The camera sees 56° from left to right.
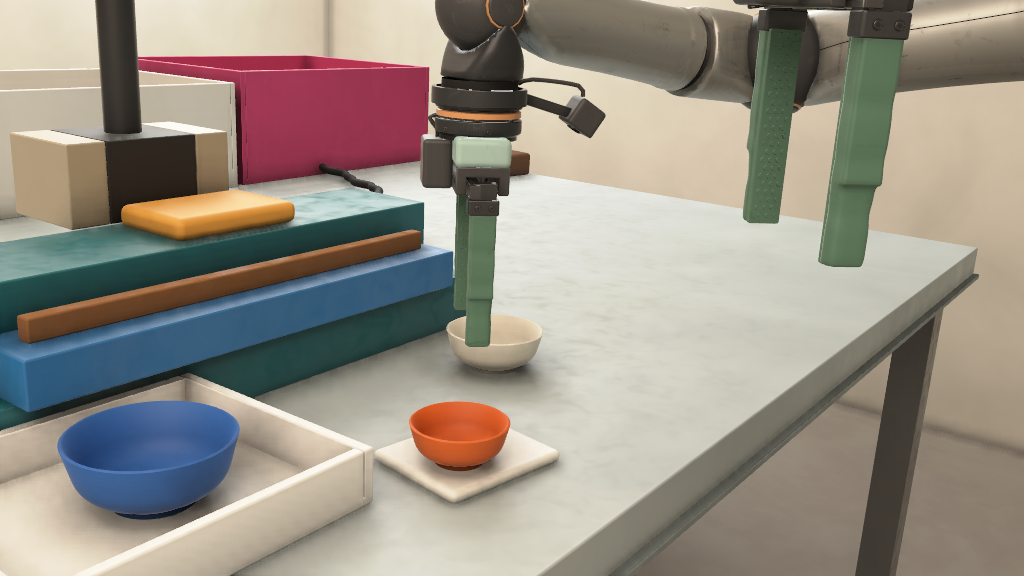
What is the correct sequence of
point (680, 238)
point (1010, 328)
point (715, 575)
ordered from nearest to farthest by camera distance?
point (680, 238), point (715, 575), point (1010, 328)

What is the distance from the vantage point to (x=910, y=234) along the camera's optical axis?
266.5cm

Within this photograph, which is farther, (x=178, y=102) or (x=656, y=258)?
(x=178, y=102)

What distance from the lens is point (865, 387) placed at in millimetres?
2823

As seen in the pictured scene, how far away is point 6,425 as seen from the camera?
2.327ft

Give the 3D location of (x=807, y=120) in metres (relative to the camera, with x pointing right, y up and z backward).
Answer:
(0.846, 0.480, -2.772)

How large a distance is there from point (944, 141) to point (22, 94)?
7.168ft

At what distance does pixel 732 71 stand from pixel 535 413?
0.35 m

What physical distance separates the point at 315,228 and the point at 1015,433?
7.509 feet

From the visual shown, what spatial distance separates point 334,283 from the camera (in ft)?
3.03

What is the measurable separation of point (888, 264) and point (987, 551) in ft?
3.09

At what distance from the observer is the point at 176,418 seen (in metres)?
0.74

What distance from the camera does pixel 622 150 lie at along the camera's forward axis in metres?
3.15

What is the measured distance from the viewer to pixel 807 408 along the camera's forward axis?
1.05 meters

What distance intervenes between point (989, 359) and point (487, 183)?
234.7 cm

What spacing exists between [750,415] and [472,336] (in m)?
0.34

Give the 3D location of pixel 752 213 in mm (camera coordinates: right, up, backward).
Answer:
(127, 39, -512)

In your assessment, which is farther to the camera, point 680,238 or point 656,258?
point 680,238

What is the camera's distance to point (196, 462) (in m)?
0.64

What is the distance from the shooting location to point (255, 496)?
24.80 inches

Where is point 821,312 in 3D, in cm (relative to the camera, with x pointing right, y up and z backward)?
(40.2, -3.2, -125.6)

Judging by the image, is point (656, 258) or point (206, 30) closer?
point (656, 258)

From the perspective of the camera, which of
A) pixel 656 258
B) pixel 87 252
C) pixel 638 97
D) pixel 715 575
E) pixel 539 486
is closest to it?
pixel 539 486
